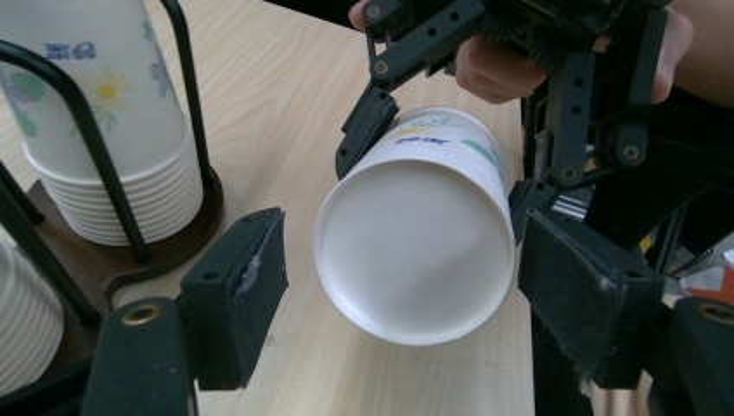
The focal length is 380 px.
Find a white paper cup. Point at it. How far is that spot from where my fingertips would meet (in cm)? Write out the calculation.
Where the fingertips would meet: at (399, 233), depth ≈ 11.4 cm
White paper cup: at (414, 240), depth ≈ 10.0 cm
Ahead = object depth − fingertip depth = 10.0 − 11.4 = -1.4 cm
Right of the fingertips ≈ 0.3 cm
Down from the fingertips ≈ 0.1 cm
Distance = √(ahead² + right² + down²) = √((-1.4)² + 0.3² + 0.1²) = 1.4 cm
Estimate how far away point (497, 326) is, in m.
0.237
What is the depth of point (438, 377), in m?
0.208
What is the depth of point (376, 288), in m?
0.107
